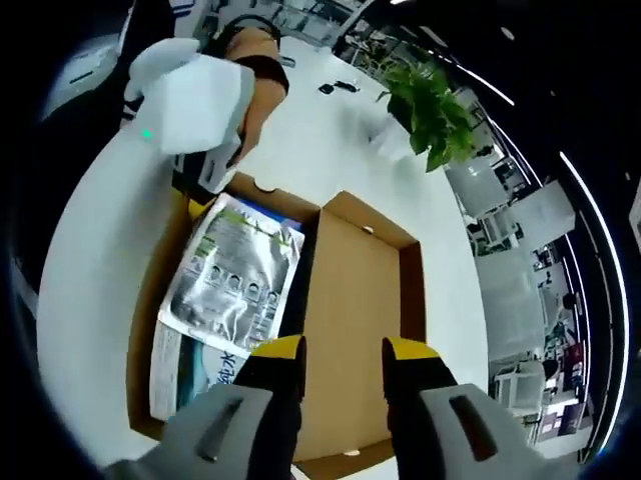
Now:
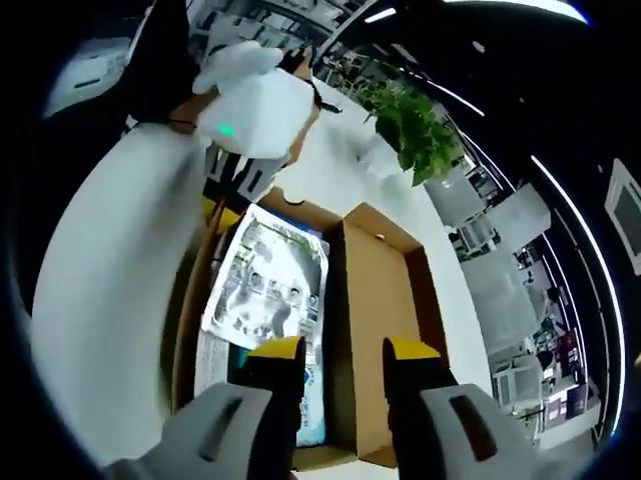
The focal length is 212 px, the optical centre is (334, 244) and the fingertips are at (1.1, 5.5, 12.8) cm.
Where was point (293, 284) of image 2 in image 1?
[253, 278]
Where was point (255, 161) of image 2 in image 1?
[210, 154]
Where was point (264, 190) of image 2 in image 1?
[222, 180]
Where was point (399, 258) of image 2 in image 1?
[392, 253]
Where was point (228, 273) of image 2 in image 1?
[188, 266]
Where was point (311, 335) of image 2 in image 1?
[266, 334]
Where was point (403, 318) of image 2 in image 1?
[384, 319]
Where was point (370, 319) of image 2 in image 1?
[338, 319]
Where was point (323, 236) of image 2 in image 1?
[300, 227]
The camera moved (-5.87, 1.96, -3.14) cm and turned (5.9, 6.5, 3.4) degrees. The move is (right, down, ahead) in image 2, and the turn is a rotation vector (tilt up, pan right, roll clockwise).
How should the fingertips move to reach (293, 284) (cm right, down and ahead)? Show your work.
In image 1: (253, 278)
Lens distortion: small
With the camera's turn undone = (253, 278) rotated by (-5.9, -6.5, -3.4) degrees = (225, 309)
Disparity in x = 225 - 293 = -68 px
Pixels from centre = 225 - 334 = -109 px
Depth = (focal length * move right - pixels from centre * move ahead) / disparity = (212 * (-5.87) - (-109) * (-3.14)) / (-68) = (-1244.44 - 342.26) / (-68) = -1586.7 / (-68) = 23.3 cm
Right of the camera: about -4.6 cm
Down from the camera: about 4.5 cm
Offset = (right, down, depth) - fingertips = (-4.6, 4.5, 23.3) - (1.1, 5.5, 12.8) = (-5.7, -1.0, 10.5) cm
Would the fingertips close on that exact spot? no
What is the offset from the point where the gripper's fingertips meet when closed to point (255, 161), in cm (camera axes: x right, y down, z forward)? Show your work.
In image 1: (210, 154)
Lens distortion: too large to triangulate
Estimated depth: about 17.8 cm
Right of the camera: about -7.4 cm
Down from the camera: about -7.7 cm
Offset = (right, down, depth) - fingertips = (-7.4, -7.7, 17.8) - (1.1, 5.5, 12.8) = (-8.5, -13.2, 5.0) cm
Would the fingertips close on that exact spot? no
